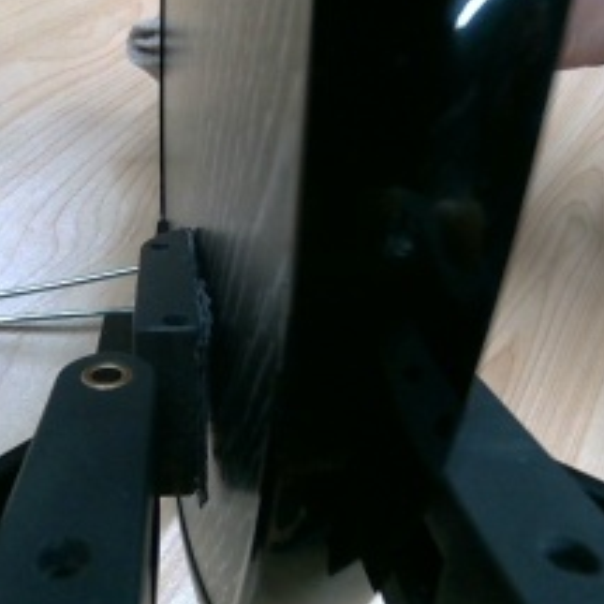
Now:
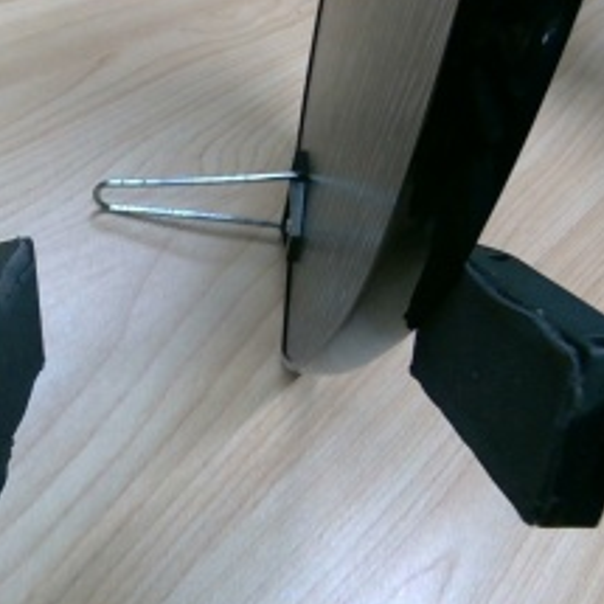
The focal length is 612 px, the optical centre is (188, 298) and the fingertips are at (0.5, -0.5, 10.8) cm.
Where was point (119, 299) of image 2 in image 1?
out of view
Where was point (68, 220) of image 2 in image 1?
out of view
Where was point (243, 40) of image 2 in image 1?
[101, 64]
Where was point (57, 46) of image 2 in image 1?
out of view
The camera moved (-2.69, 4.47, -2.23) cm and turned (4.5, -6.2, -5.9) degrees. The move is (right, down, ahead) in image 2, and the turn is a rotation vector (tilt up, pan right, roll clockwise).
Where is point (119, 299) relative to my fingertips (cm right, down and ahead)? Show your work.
Match in image 1: out of view, so can't triangulate
Depth by eye ≈ 20.3 cm
Right of the camera = (x - centre x) · depth / focal length = (119 - 188) · 20.3 / 612 = -2.3 cm
Down from the camera = (y - centre y) · depth / focal length = (299 - 298) · 20.3 / 612 = 0.0 cm
Offset = (right, down, depth) - fingertips = (-2.3, 0.0, 20.3) - (0.5, -0.5, 10.8) = (-2.8, 0.5, 9.5) cm
Is that point where the fingertips would close? no
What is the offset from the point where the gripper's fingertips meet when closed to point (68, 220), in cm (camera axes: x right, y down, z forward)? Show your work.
Match in image 1: out of view, so can't triangulate
Depth by eye ≈ 21.7 cm
Right of the camera = (x - centre x) · depth / focal length = (68 - 188) · 21.7 / 612 = -4.3 cm
Down from the camera = (y - centre y) · depth / focal length = (220 - 298) · 21.7 / 612 = -2.8 cm
Offset = (right, down, depth) - fingertips = (-4.3, -2.8, 21.7) - (0.5, -0.5, 10.8) = (-4.8, -2.3, 10.9) cm
Is that point where the fingertips would close? no
